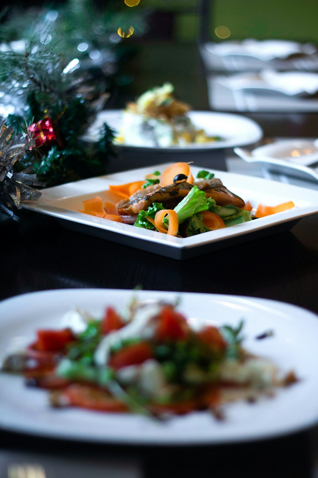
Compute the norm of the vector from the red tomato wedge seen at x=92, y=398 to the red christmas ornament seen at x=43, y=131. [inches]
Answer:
About 20.3 inches.
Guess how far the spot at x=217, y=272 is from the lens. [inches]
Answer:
About 31.0 inches.
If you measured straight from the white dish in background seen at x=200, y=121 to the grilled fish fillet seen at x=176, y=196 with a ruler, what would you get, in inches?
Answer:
About 28.2 inches.
